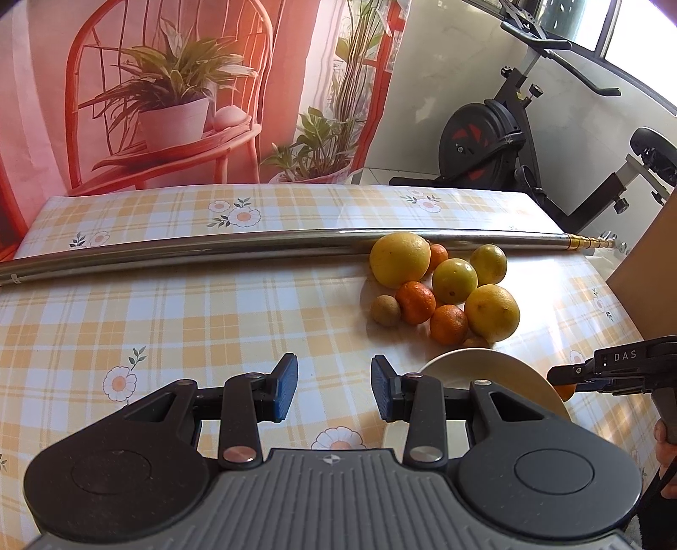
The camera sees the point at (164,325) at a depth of 9.6 inches.
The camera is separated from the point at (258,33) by 17.4 inches.
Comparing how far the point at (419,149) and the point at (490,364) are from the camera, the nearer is the point at (490,364).
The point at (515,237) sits 15.4 inches from the camera.
